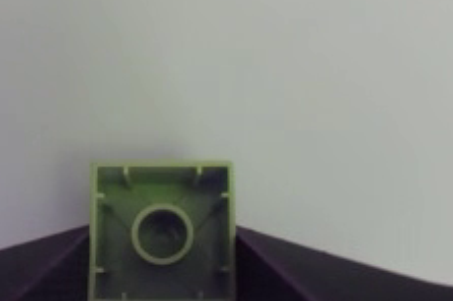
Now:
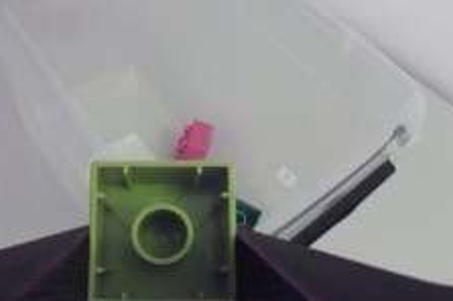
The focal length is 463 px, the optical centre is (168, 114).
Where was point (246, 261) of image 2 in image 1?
on the gripper
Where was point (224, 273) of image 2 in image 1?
on the gripper
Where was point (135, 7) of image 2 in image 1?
out of view
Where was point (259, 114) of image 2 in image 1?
out of view
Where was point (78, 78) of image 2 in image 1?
out of view
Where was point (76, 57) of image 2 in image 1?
out of view
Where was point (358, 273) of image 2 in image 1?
on the gripper
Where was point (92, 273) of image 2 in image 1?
on the gripper
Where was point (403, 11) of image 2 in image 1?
out of view
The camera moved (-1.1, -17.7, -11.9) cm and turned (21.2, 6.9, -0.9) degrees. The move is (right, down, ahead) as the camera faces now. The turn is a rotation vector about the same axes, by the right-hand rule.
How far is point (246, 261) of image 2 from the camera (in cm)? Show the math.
Same point in image 1: it moves with the camera, so can't triangulate
Depth by eye ≈ 8.5 cm
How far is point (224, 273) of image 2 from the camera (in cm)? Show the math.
Same point in image 1: it moves with the camera, so can't triangulate
Depth by eye ≈ 9.8 cm
